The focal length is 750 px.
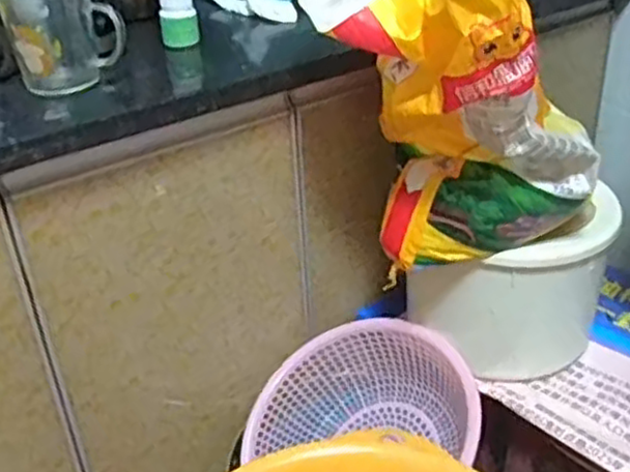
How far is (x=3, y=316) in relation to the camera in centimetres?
80.6

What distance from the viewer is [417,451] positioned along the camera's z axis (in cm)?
64.0

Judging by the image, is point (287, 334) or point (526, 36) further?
point (287, 334)

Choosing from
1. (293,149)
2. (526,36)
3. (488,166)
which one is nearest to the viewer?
(526,36)

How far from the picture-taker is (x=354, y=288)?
1.124 metres

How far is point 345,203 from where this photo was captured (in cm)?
105.2

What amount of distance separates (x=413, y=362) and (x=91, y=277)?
46.2 centimetres

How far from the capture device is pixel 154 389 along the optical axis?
0.994m

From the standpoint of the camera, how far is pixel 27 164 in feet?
2.421

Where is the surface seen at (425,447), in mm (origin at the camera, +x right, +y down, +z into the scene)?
(95, 180, 637)

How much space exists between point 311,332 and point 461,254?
0.975 ft

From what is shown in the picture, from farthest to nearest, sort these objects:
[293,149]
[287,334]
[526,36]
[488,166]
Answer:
[287,334] → [293,149] → [488,166] → [526,36]

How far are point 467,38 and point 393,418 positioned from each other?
0.610 meters

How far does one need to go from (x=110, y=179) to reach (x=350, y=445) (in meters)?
0.382

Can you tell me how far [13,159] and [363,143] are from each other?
449 mm

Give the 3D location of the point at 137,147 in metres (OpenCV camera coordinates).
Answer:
(-0.188, -0.096, 0.828)

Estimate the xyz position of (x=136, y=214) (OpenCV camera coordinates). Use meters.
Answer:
(-0.195, -0.025, 0.859)

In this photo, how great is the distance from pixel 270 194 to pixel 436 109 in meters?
0.306

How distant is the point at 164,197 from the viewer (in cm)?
87.0

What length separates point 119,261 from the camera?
0.874 m

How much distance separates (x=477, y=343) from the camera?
3.281 feet

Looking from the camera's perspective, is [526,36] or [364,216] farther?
[364,216]
